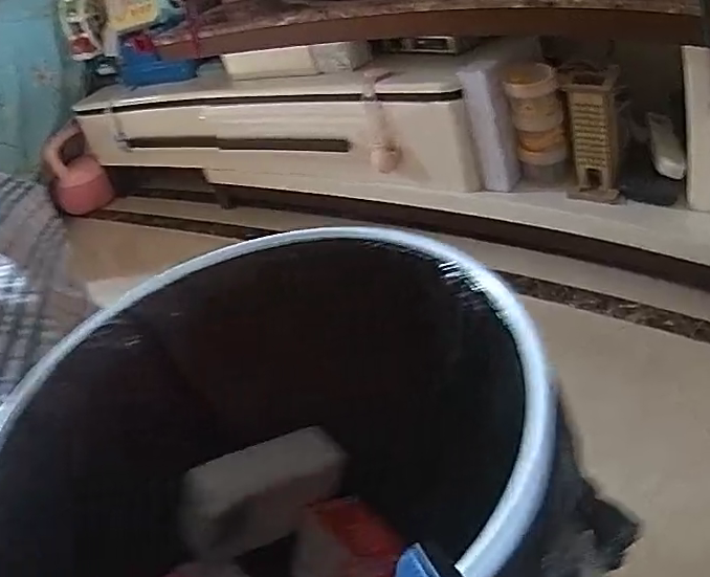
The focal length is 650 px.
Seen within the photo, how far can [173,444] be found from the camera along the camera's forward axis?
0.940ft

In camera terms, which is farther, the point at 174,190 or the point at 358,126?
the point at 174,190

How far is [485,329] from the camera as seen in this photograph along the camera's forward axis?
0.724 feet

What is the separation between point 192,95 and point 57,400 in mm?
1221

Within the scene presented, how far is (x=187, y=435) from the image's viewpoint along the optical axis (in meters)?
0.292

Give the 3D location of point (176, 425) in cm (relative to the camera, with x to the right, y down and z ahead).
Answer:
(-8.3, 6.4, 28.7)

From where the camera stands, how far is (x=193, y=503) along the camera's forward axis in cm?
27.8

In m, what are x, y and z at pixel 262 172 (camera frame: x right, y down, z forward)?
(-0.190, -0.249, 1.357)

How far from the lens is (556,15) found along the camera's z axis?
2.752ft

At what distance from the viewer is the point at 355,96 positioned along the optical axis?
111.0 cm

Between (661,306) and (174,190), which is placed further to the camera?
(174,190)

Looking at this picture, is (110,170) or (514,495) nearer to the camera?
(514,495)

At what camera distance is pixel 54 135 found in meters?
1.660

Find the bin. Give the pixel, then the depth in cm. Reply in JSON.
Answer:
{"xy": [530, 391], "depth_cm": 17.6}

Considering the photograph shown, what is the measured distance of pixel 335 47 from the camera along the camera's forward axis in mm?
1149

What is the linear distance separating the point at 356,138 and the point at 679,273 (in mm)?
605

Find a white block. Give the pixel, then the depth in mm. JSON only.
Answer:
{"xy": [263, 485], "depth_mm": 291}

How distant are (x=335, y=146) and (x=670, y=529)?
867 mm

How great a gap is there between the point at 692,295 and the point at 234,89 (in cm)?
94.4
